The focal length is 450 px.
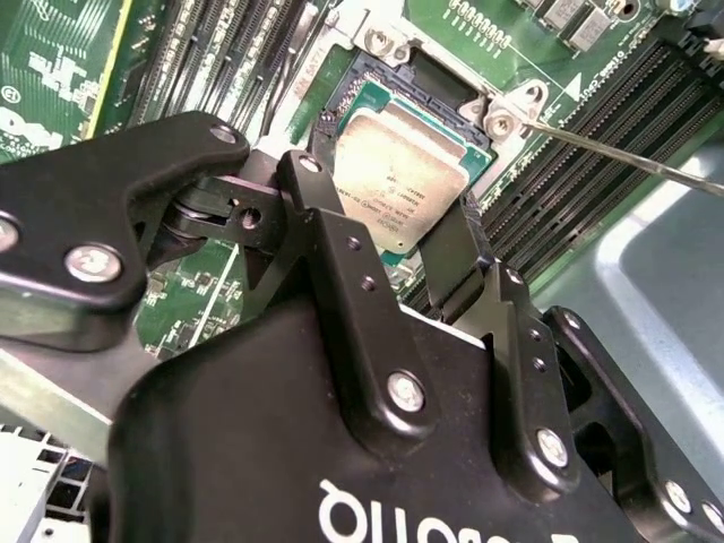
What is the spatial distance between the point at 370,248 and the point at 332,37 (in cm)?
7.2

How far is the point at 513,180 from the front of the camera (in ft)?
0.520

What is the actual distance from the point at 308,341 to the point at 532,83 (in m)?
0.112

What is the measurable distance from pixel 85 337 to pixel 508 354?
0.076 meters

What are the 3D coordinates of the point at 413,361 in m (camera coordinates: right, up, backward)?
(0.009, -0.015, -0.074)

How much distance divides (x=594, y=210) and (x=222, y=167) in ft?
0.439

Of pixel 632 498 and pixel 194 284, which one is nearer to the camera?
pixel 632 498

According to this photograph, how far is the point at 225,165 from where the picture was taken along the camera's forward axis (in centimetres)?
10.2

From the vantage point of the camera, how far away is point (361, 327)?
0.073 m

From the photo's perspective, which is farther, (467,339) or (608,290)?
(608,290)

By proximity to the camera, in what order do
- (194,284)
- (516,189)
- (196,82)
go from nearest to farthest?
(196,82) → (516,189) → (194,284)

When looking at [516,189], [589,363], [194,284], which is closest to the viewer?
[589,363]

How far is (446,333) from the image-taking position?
9.6 centimetres

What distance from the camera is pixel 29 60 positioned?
132mm

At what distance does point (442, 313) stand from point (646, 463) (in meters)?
0.063

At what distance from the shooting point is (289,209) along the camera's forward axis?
10.6 centimetres

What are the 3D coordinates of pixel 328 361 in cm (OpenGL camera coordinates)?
(-0.5, -1.5, -7.4)

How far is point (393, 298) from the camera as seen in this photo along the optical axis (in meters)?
0.085

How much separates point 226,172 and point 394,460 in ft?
0.241

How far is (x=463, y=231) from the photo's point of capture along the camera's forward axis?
0.144 meters

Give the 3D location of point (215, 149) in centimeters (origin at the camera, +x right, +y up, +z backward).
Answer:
(-3.2, 2.7, -10.0)

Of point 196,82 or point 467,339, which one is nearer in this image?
point 467,339

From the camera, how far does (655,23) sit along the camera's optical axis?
0.424 feet
